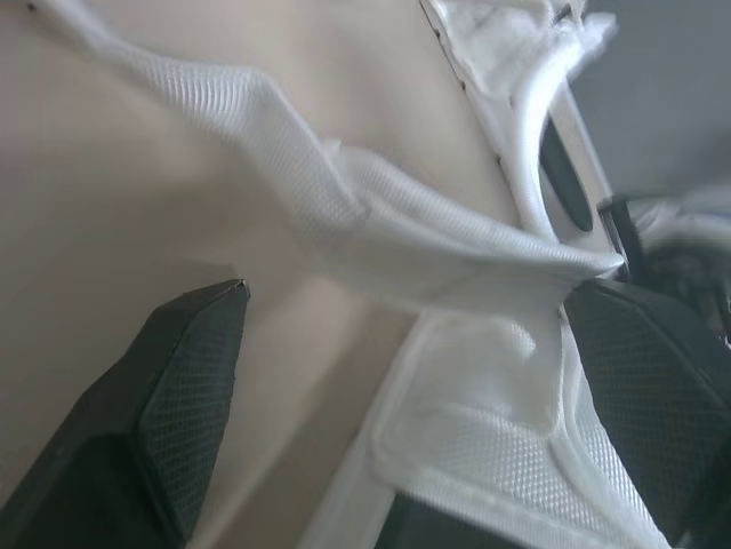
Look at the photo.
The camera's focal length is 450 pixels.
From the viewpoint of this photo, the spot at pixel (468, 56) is 11.0 inches away.
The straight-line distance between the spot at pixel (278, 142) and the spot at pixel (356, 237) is 1.0 inches.
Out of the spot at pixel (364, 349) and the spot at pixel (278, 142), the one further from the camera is the spot at pixel (364, 349).
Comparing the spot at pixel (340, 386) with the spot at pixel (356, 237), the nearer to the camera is the spot at pixel (356, 237).
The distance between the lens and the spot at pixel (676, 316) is 2.9 inches.
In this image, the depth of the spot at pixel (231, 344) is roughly 3.3 inches.
